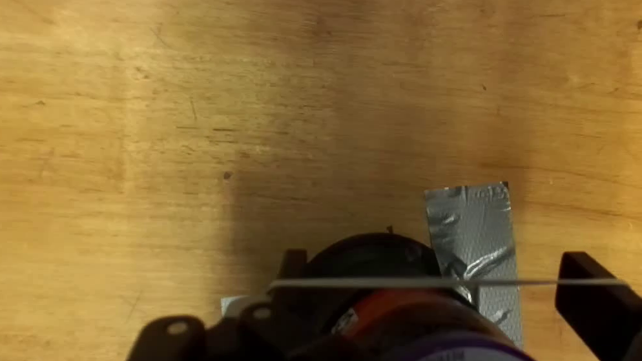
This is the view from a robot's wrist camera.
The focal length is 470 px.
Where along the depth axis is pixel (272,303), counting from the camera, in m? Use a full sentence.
From the viewpoint of this photo, pixel (272,303) is 0.117 m away.

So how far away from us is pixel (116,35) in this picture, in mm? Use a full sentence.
Pixel (116,35) has a depth from the camera of 253 mm.

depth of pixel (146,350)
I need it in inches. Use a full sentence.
From where the picture was taken, pixel (146,350) is about 3.9 in away.

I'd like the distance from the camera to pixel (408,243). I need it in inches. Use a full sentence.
The depth of pixel (408,243) is 10.0 in.

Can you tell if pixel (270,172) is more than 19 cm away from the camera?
Yes

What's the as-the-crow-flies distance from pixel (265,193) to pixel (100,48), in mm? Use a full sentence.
Pixel (265,193) and pixel (100,48) sit about 112 mm from each other.

